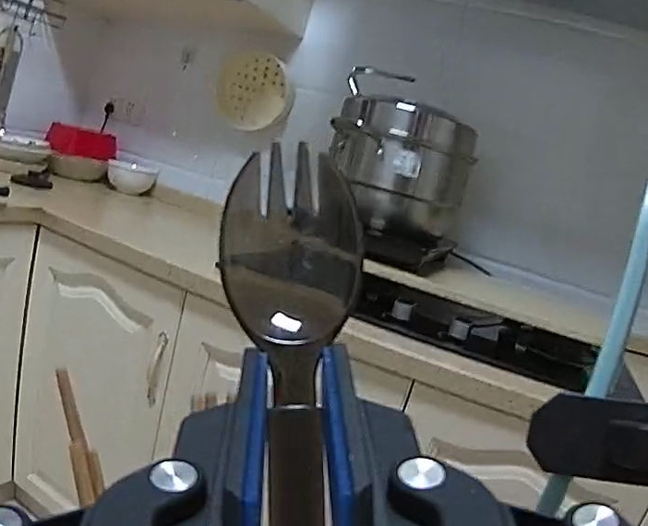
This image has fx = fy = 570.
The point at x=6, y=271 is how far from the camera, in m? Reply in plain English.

The point at x=6, y=271 has a depth from the camera of 1.028 meters.

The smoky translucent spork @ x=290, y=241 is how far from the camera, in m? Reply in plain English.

The smoky translucent spork @ x=290, y=241 has a depth from the camera of 0.124 meters.

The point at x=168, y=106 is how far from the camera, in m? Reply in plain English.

The point at x=168, y=106 has a depth from the camera of 1.608 meters.

